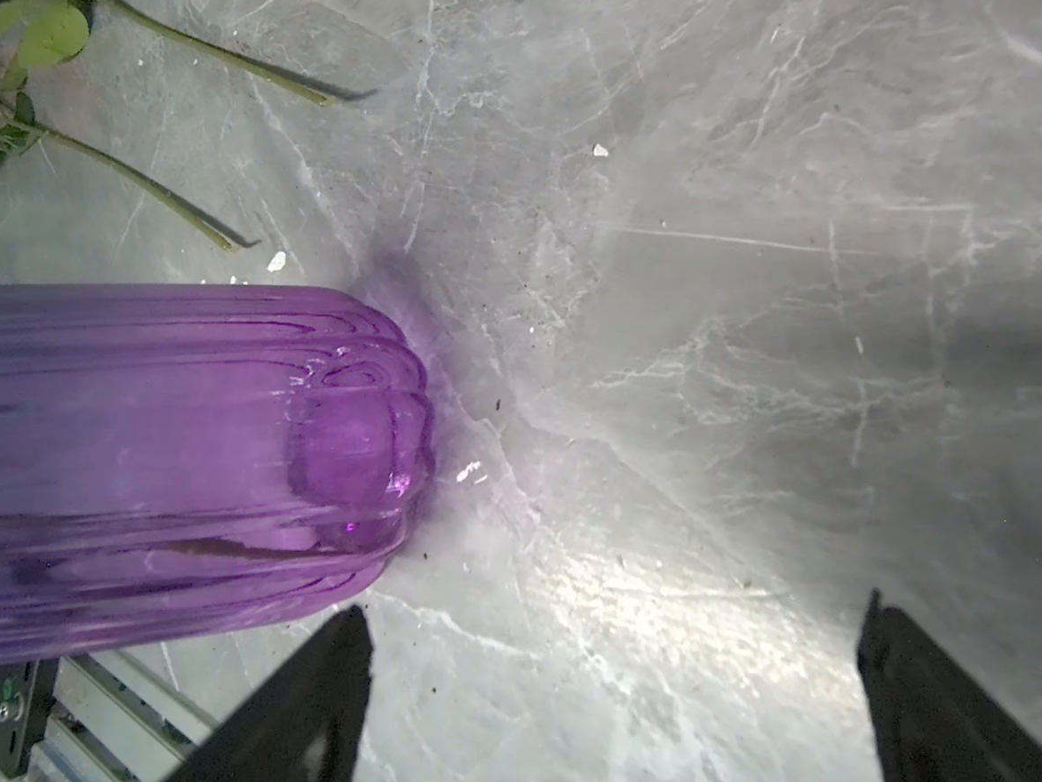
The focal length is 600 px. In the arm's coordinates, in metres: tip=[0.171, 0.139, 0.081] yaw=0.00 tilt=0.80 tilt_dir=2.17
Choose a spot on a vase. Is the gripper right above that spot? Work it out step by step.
Vase: pixel (19, 474)
Going straight down, the gripper lands at: (745, 554)
Error right in the image ≈ -0.141 m
Error up in the image ≈ 0.019 m
Image right, in the arm's axes = (cos(yaw), sin(yaw)) = (cos(0.00), sin(0.00)) = (1.000, 0.000)
Image up, in the arm's axes = (-sin(yaw), cos(yaw)) = (0.000, 1.000)
Move = error right * image right + error up * image up = -0.141 * (1.000, 0.000) + 0.019 * (0.000, 1.000) = (-0.141, 0.019) m
New position = tip + move = (0.171, 0.139) + (-0.141, 0.019) = (0.030, 0.158) m
Length of the move = sqrt((-0.141)^2 + 0.019^2) = 0.142 m
Lined up (within 0.02 m)? 0.142 >= 0.02, so no
